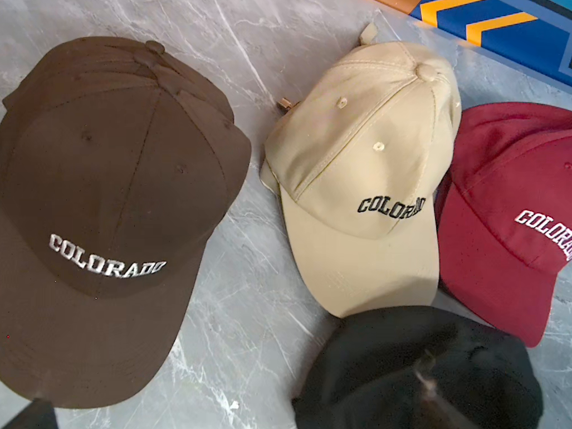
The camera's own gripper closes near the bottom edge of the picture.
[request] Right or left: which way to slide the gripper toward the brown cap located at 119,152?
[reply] left
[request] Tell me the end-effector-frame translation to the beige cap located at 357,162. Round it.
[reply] right 4 inches, down 1 inch, forward 9 inches
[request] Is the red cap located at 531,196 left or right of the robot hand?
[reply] right
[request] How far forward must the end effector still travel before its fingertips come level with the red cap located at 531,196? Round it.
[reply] 11 inches
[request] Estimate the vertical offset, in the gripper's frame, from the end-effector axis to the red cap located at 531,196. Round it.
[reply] down 3 inches
